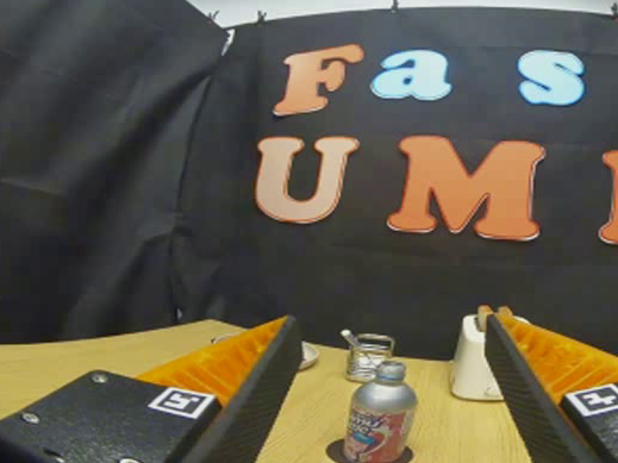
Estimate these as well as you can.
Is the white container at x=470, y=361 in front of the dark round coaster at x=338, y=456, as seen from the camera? no
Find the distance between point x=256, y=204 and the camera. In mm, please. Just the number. 1169
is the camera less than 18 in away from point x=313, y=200 no
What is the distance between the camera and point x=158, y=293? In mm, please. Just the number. 1163
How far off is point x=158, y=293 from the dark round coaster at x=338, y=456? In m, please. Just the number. 0.894
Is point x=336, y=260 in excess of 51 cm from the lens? yes
